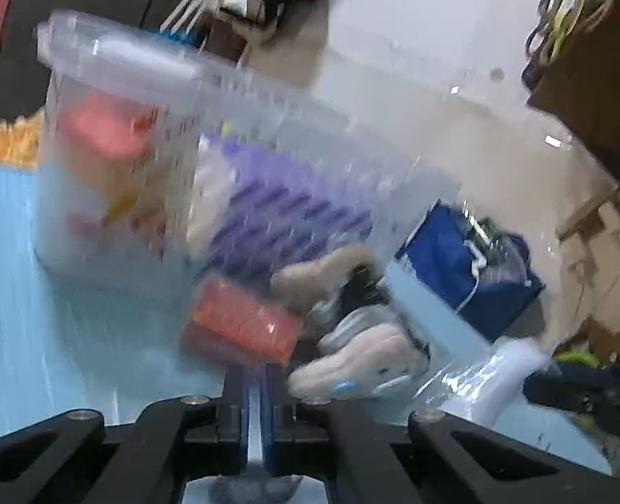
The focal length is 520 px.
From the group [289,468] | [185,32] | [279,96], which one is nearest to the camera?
[289,468]

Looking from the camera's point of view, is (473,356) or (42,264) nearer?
(42,264)

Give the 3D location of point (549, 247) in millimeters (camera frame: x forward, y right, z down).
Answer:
(900, 451, -10)

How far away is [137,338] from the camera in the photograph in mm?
260

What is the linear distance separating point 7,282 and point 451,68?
1.067 metres

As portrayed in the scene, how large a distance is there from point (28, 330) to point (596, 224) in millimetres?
876

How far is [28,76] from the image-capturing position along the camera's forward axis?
2.237 metres

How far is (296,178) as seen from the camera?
0.296 metres

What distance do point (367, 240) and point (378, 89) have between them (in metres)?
0.984

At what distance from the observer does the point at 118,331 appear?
0.257 m

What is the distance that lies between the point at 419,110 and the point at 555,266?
0.482m

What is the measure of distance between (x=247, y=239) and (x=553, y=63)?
22.92 inches

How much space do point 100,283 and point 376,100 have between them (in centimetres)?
108.7

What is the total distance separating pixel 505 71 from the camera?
0.991 metres

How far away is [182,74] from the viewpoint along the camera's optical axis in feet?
0.733

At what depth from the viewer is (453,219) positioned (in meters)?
0.957

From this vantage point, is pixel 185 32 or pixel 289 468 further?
pixel 185 32

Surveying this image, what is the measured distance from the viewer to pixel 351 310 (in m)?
0.277

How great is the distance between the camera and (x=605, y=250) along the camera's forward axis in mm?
813

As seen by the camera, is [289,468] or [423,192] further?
[423,192]

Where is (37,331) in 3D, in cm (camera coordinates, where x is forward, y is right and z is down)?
(22.4, -13.1, 3.8)

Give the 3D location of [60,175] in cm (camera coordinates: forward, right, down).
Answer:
(24.6, -12.9, -4.0)

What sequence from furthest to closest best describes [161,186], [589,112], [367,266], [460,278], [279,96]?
[460,278] → [589,112] → [279,96] → [367,266] → [161,186]
